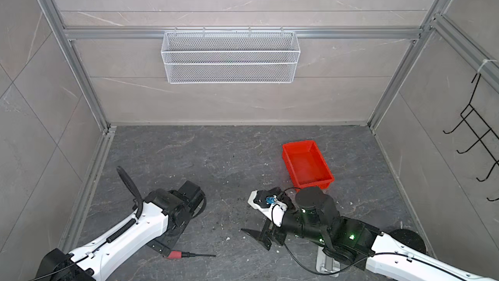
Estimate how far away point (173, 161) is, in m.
1.11
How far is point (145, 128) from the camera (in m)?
1.22
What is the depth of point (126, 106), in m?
1.20
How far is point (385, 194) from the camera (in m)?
1.02
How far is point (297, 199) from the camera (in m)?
0.56
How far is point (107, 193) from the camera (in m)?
1.02
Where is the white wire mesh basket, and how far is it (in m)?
(264, 58), 0.913 m
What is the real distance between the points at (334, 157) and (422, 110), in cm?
33.6
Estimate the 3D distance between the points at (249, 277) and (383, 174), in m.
0.65
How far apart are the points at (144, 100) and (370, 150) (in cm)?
95.2
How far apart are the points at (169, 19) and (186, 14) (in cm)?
5.9
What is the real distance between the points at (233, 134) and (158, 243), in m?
0.59
